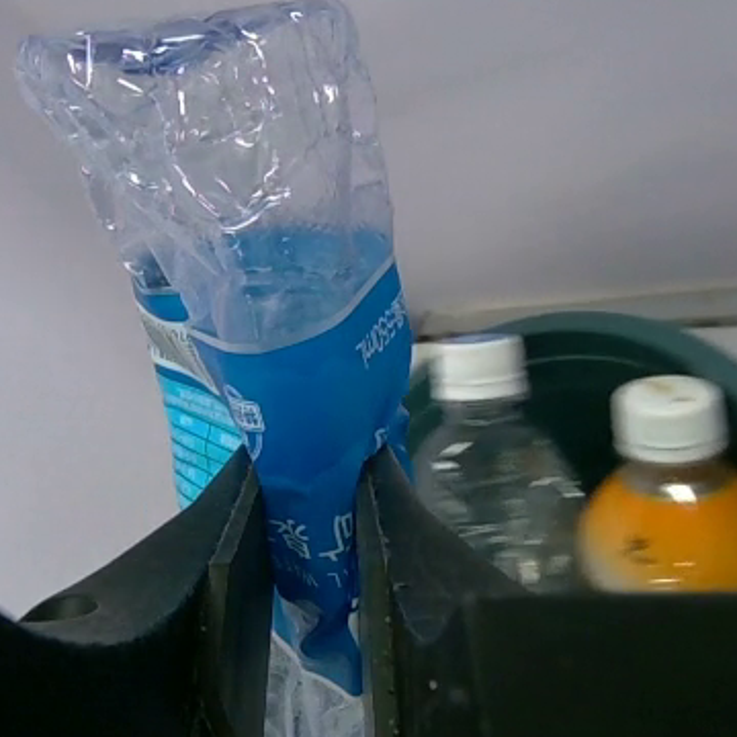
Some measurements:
- Ignore everything else; how wide is the white cap at (668, 418)?
- I'd estimate 1.3 inches.
